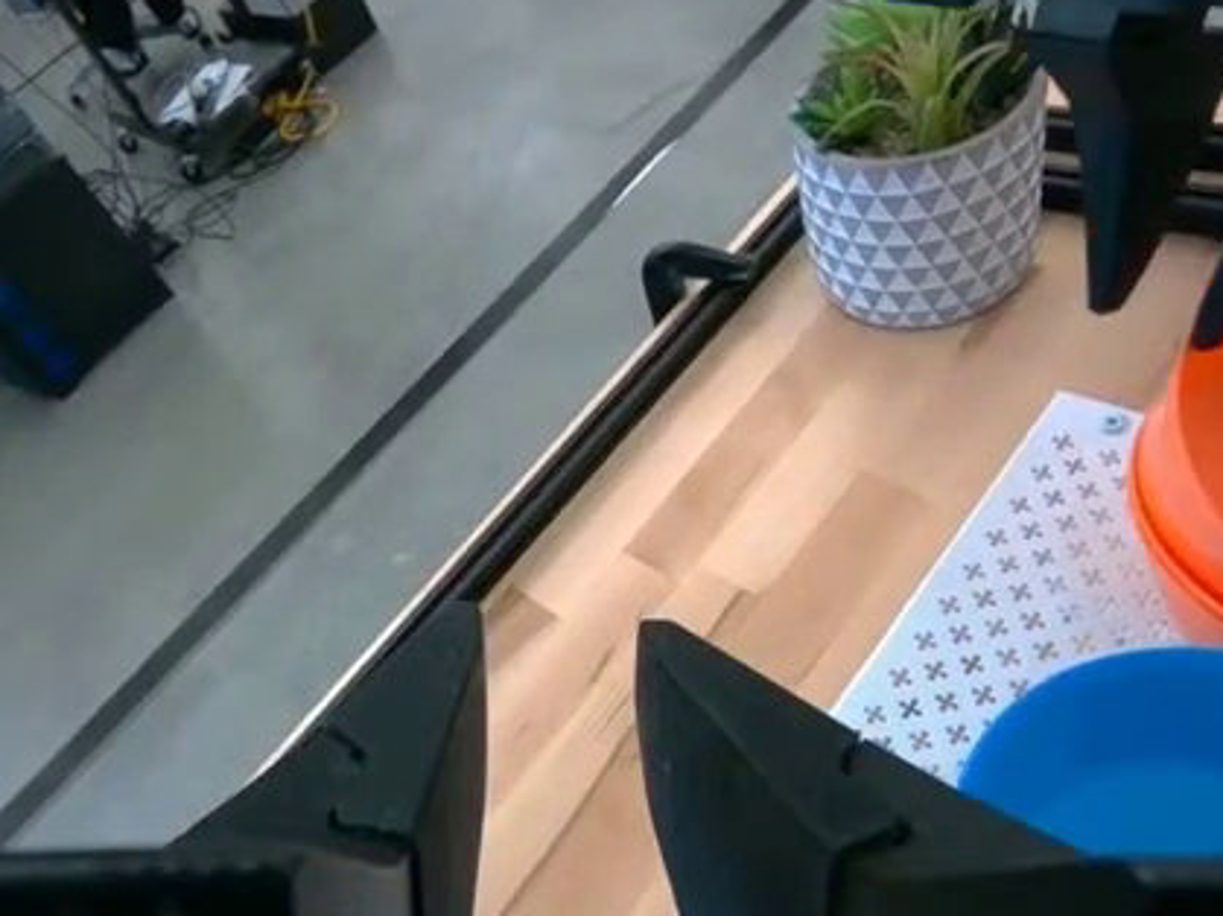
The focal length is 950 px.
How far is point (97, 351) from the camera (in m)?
2.607
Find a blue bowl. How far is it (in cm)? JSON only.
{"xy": [1183, 751], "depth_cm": 24.9}
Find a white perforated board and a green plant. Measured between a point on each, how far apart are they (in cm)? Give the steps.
White perforated board: at (1034, 599), depth ≈ 31.4 cm
Green plant: at (923, 74), depth ≈ 46.9 cm
Difference in the image plane ≈ 24.8 cm
Depth difference = 46.9 - 31.4 = 15.5 cm
Distance = √(difference in the image plane² + depth difference²) = √(24.8² + 15.5²) = 29.2 cm
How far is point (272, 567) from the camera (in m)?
1.903
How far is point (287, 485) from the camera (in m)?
2.042
